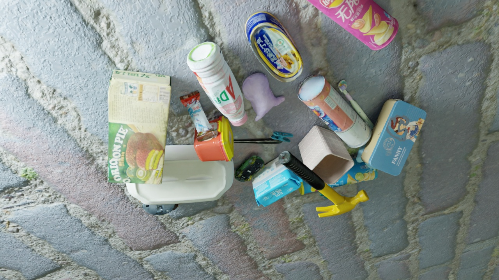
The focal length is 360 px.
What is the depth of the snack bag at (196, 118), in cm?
76.5
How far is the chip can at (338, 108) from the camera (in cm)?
81.9
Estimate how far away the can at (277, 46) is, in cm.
69.2
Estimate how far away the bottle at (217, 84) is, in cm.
73.0
